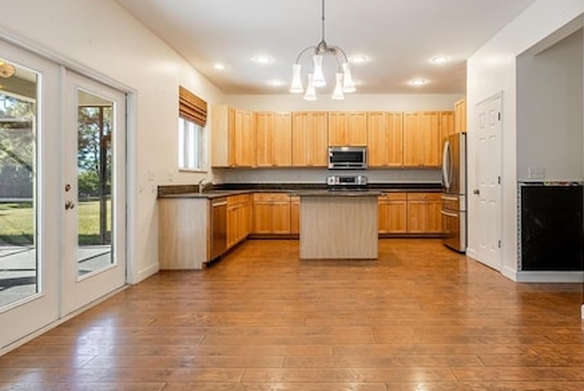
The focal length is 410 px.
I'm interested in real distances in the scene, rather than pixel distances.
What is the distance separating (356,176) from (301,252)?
2.67 m

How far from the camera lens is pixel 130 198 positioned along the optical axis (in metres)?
4.41

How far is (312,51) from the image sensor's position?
17.3 feet

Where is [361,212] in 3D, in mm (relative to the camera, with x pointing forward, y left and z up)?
(5323, -936, -218)

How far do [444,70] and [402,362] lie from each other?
4.99 metres

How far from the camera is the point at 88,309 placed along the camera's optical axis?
3596 millimetres

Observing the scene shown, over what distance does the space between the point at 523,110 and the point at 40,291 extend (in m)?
4.51

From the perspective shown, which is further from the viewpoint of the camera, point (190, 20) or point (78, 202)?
point (190, 20)

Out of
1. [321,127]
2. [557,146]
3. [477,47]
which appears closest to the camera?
[557,146]

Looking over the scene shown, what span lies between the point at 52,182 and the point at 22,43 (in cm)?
97

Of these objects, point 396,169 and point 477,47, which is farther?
point 396,169

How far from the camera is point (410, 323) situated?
296cm

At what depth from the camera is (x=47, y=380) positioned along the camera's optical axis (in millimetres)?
2336

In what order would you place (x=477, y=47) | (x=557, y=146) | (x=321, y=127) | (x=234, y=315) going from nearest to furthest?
(x=234, y=315) < (x=557, y=146) < (x=477, y=47) < (x=321, y=127)

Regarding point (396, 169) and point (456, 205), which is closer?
point (456, 205)

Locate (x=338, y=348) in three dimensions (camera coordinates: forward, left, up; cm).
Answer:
(256, -30, -95)

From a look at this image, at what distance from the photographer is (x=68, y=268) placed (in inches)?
134

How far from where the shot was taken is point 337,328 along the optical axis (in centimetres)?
292

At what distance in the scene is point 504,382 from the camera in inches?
80.1

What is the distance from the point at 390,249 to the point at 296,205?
207 centimetres

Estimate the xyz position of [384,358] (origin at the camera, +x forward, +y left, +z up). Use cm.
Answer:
(239, -55, -96)

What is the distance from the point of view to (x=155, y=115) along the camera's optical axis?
15.9 feet

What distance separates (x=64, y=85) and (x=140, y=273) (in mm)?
2123
